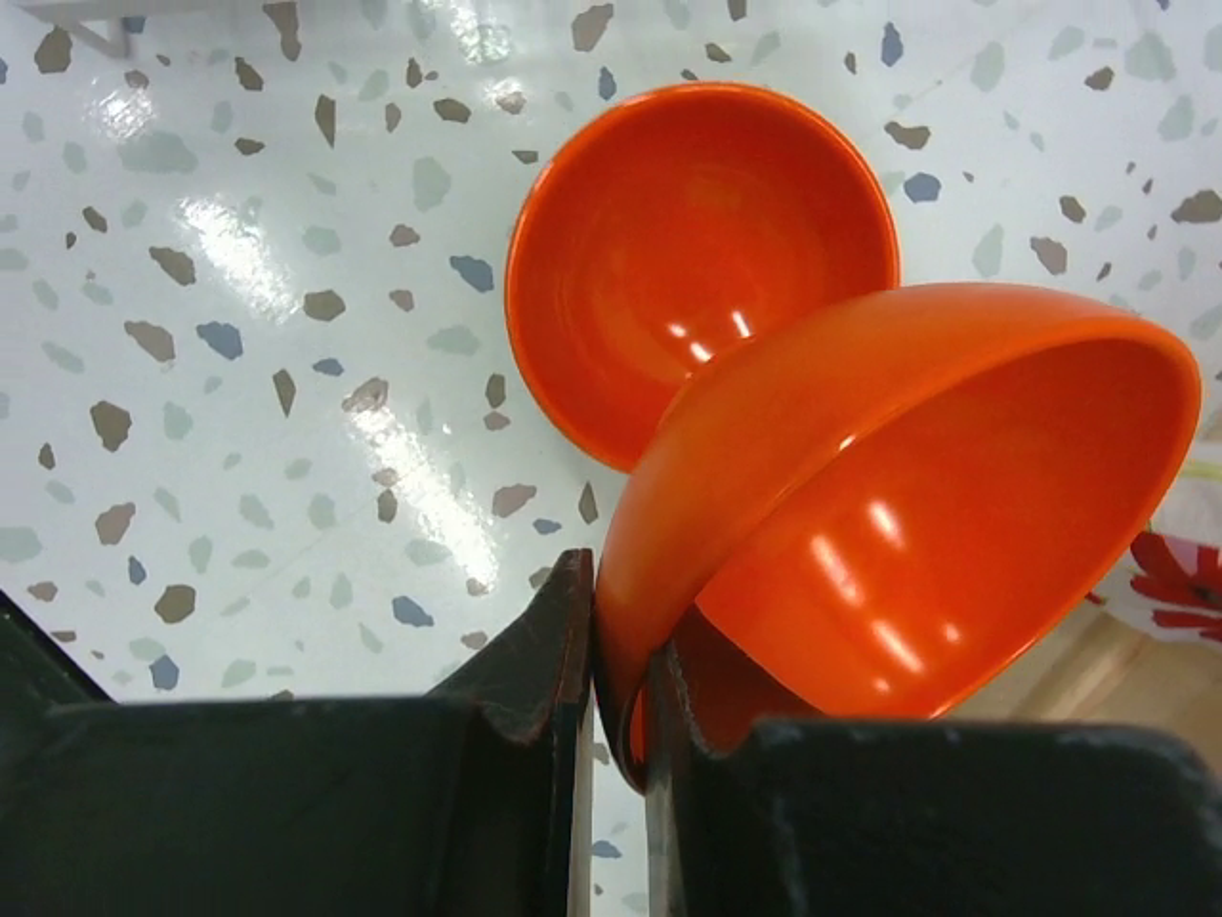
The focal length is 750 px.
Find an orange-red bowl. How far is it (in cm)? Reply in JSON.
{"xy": [707, 214], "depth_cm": 22.6}
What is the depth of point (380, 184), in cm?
29.0
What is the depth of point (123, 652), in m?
0.314
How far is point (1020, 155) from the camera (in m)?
0.312
